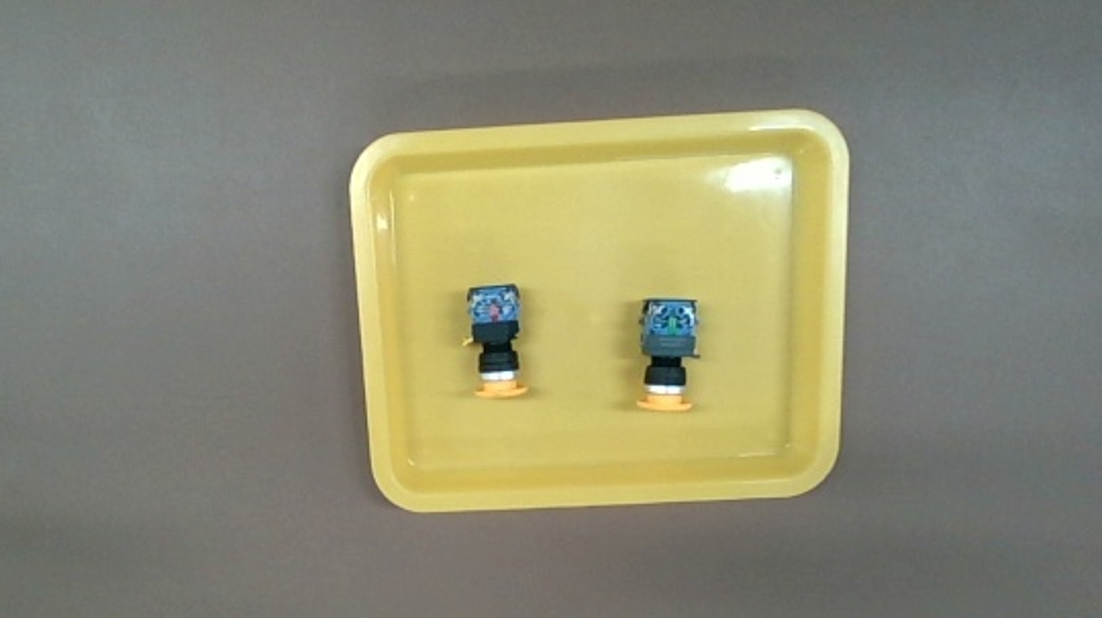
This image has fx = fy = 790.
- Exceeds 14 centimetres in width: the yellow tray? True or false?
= True
